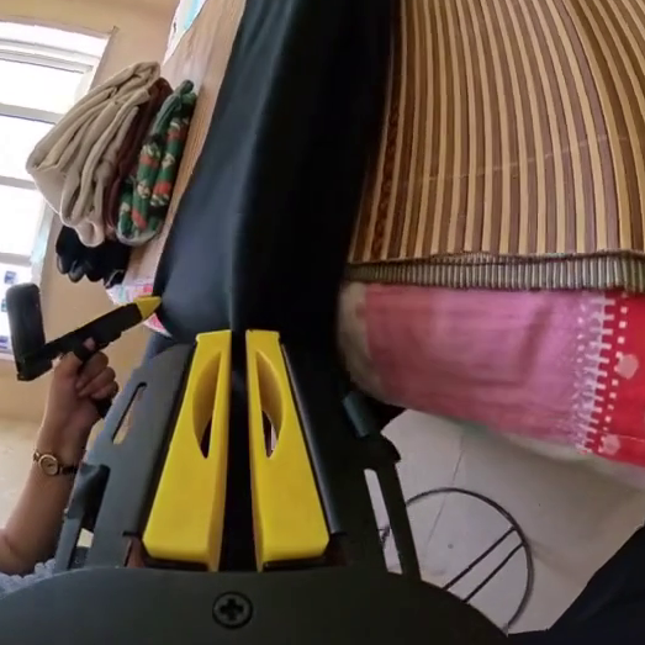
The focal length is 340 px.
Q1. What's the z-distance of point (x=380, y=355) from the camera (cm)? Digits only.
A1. 17.4

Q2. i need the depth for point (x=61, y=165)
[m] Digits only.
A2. 0.436

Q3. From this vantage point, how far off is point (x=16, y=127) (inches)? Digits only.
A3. 42.9

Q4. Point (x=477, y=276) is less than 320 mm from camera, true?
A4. yes

